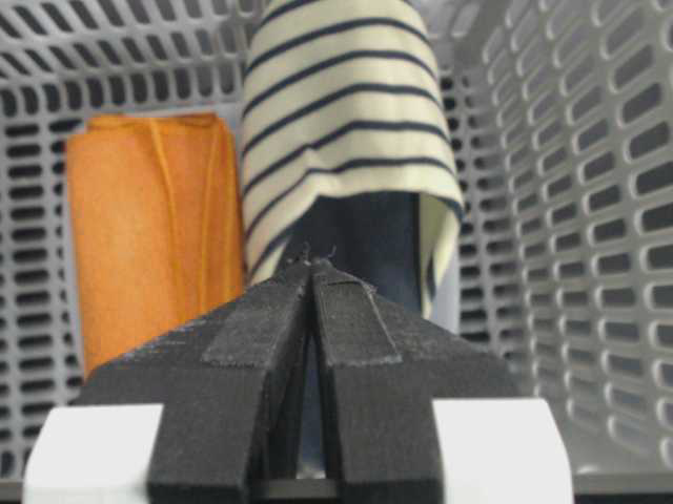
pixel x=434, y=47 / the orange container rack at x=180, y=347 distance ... No orange container rack in view
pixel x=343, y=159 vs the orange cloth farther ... The orange cloth
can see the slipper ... Nope
